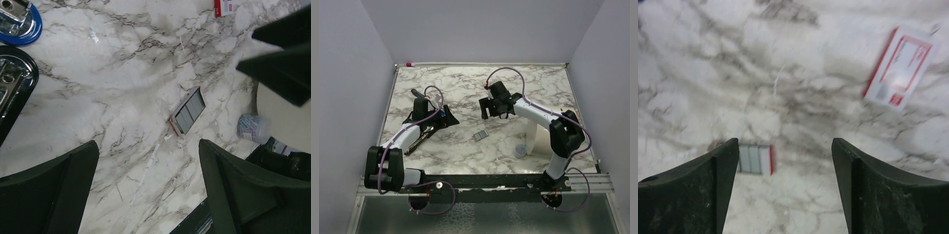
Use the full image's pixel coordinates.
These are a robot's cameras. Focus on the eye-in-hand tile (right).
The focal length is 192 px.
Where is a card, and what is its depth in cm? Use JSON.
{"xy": [903, 65], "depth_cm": 17.4}
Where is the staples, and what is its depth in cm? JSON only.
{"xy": [755, 160], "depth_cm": 23.7}
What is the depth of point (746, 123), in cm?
23.1
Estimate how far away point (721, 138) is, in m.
0.244
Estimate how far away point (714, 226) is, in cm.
9.6
